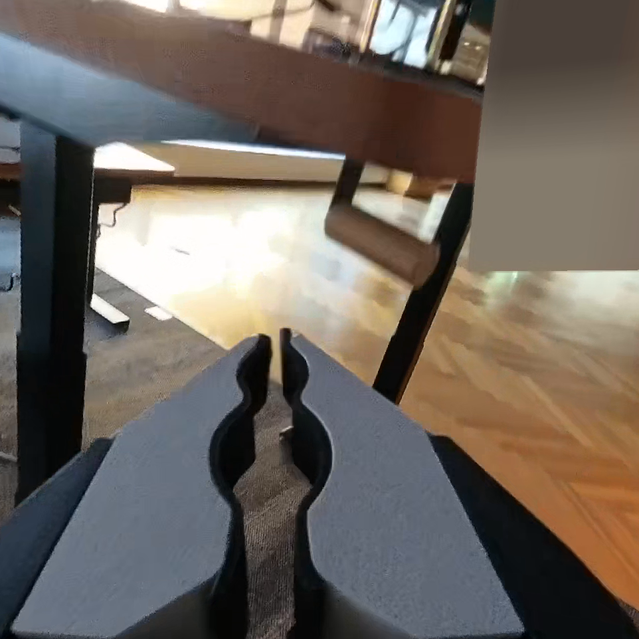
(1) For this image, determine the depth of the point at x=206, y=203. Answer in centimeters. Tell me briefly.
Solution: 431.7cm or so.
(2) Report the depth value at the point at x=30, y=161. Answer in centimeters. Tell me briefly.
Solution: Its depth is about 47.9cm.
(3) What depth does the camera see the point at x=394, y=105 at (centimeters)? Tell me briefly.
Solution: Somewhere near 20.8cm.
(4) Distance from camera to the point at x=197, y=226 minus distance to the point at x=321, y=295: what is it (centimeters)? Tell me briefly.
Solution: 55.4cm more distance.
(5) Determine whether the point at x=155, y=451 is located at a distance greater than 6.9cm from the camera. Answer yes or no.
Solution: Yes.
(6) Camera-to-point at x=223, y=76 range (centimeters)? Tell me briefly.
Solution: Approximately 24.6cm.
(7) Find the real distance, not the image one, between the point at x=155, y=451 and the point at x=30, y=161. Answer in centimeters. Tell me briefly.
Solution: I get 48.2cm.
